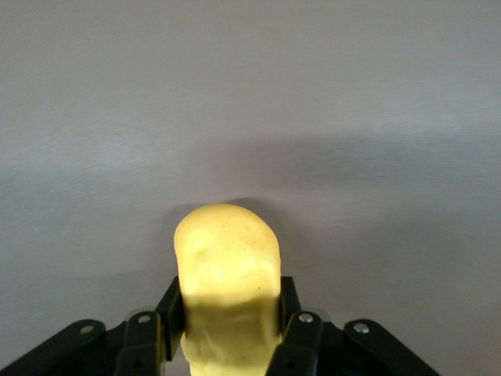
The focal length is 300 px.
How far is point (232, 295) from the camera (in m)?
0.131
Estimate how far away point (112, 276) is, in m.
0.173
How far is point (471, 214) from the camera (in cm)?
17.2
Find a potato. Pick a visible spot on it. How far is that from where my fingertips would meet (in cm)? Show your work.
Where the fingertips would meet: pixel (233, 306), depth ≈ 16.4 cm
Potato: pixel (225, 246), depth ≈ 13.4 cm
Forward = object depth − fingertip depth = 13.4 − 16.4 = -3.0 cm
Right of the fingertips ≈ -0.2 cm
Down from the fingertips ≈ -3.8 cm
Total distance = √(forward² + right² + down²) = √((-3.0)² + (-0.2)² + (-3.8)²) = 4.8 cm
